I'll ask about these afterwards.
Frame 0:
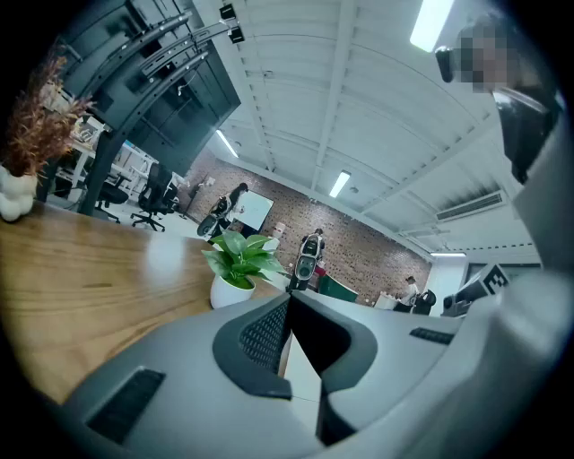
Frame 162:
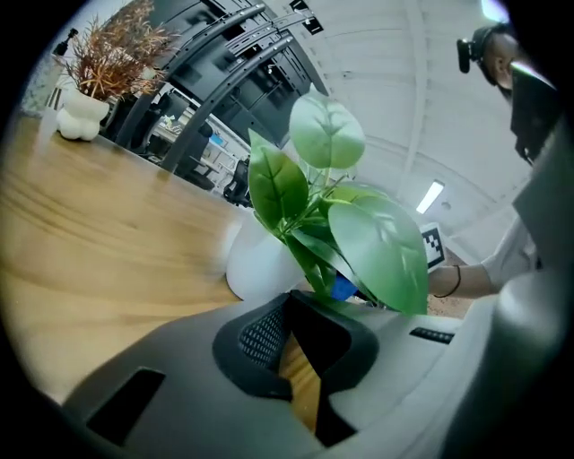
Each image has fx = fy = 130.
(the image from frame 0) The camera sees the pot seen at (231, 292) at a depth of 0.26 m.
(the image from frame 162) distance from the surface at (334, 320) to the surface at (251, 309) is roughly 0.05 m
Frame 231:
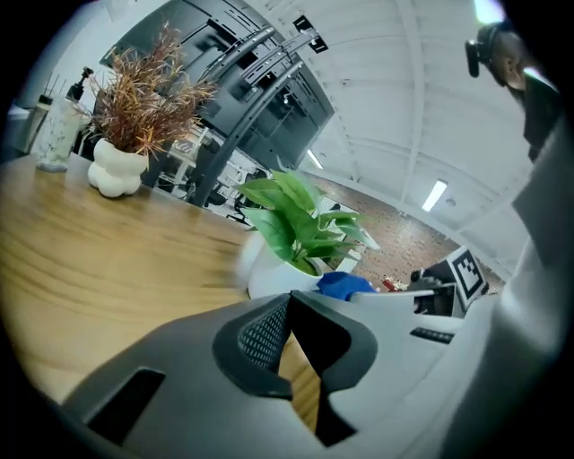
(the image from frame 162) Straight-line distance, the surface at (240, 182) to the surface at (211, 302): 2.24 m.
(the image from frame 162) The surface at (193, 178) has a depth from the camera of 1.47 m.
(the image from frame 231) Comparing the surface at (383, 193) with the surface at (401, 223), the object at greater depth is the surface at (383, 193).
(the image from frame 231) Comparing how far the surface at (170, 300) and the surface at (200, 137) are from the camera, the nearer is the surface at (170, 300).
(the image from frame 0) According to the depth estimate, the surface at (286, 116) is 2.12 m from the camera.
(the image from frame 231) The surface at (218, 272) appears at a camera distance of 0.19 m.
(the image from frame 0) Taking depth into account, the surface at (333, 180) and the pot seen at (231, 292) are 3.66 m apart.
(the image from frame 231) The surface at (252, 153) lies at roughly 0.59 m from the camera.
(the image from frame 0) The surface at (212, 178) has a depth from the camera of 4.03 m.
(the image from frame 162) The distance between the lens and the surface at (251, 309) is 0.07 m.
